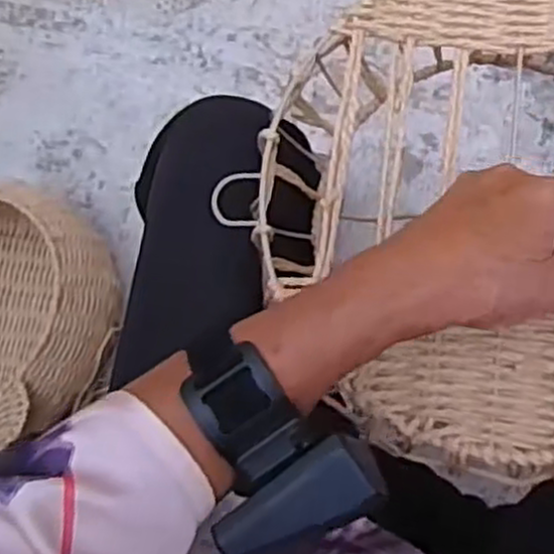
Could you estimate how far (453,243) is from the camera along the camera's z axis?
325 mm

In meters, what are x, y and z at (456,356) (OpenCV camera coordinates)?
(0.096, 0.041, 0.408)

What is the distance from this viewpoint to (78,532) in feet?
1.038

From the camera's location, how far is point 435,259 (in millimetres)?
323

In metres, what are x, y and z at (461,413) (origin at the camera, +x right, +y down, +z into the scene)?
(0.097, 0.070, 0.405)

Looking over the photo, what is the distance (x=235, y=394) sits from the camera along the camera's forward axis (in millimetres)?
319

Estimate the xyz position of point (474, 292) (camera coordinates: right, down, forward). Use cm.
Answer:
(8.5, 0.6, 32.3)

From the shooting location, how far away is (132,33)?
3.711 feet

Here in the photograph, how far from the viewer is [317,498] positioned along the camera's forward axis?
320mm

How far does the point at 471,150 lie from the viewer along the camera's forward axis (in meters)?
1.009

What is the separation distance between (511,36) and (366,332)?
21.3 cm

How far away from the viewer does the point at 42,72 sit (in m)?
1.134

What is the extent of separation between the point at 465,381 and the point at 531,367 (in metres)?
0.035

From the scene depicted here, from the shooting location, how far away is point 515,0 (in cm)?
42.5

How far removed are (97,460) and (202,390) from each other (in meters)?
0.048
